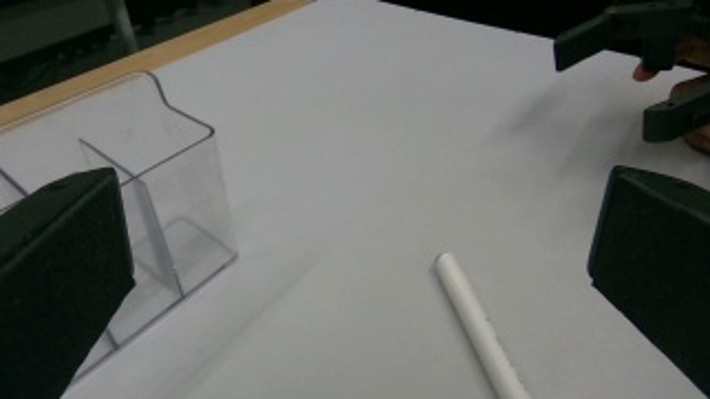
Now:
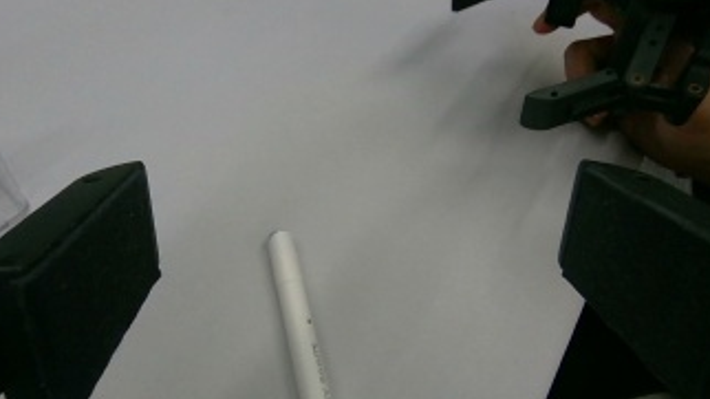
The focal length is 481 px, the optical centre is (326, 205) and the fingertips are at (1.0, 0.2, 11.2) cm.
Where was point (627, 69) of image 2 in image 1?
out of view
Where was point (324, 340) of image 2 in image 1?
[502, 338]
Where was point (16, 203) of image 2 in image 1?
[229, 251]
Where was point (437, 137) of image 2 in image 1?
[562, 178]
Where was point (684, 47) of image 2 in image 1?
out of view
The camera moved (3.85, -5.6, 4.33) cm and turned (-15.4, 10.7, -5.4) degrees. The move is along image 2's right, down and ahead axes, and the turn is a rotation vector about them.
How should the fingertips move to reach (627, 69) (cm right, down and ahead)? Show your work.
Match in image 1: out of view, so can't triangulate
Estimated depth ≈ 22.4 cm
Right of the camera ≈ 14.2 cm
Down from the camera ≈ -6.4 cm
From the fingertips = (right, down, depth) − fingertips = (14.2, -6.4, 22.4) − (1.0, 0.2, 11.2) = (13.2, -6.6, 11.2) cm
Would closing now pinch that exact spot? no
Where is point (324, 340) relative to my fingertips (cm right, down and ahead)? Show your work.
Match in image 1: (502, 338)
Lens distortion: small
With the camera's turn undone = (502, 338) rotated by (15.4, -10.7, 5.4) degrees = (394, 213)
Disparity in y = 213 − 340 = -127 px
Pixels from centre = 213 − 205 = 8 px
Depth = (focal length × move down − pixels from centre × move ahead) / disparity = (481 × (-5.6) − 8 × 4.33) / (-127) = (-2693.6 − 34.64) / (-127) = -2728.24 / (-127) = 21.5 cm
Right of the camera = (x − centre x) × depth / focal length = (324 − 326) × 21.5 / 481 = -0.1 cm
Down from the camera = (y − centre y) × depth / focal length = (340 − 205) × 21.5 / 481 = 6.0 cm
From the fingertips = (right, down, depth) − fingertips = (-0.1, 6.0, 21.5) − (1.0, 0.2, 11.2) = (-1.1, 5.8, 10.3) cm
Would closing now pinch that exact spot? no
